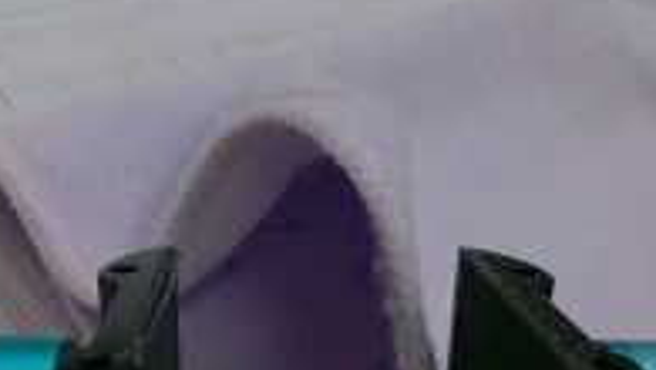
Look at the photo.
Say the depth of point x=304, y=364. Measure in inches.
Approx. 5.5 inches
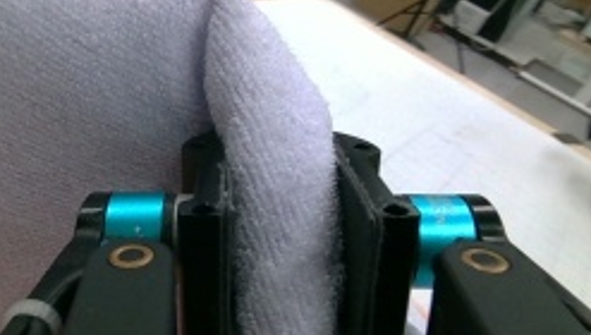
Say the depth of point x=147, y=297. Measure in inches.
Approx. 2.4 inches
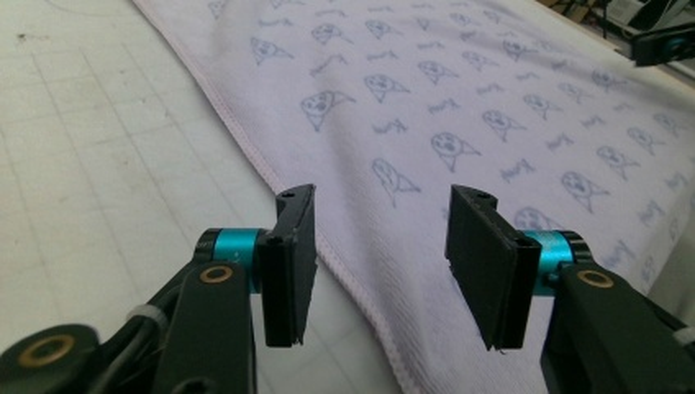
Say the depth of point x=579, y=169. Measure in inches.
Approx. 8.6 inches
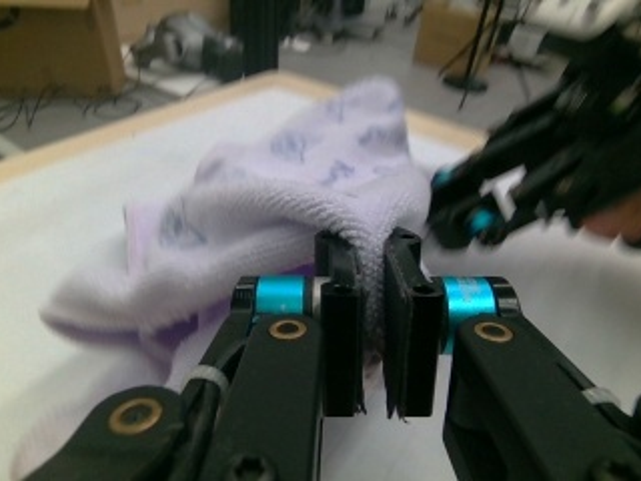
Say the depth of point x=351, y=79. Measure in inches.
Approx. 100.0 inches
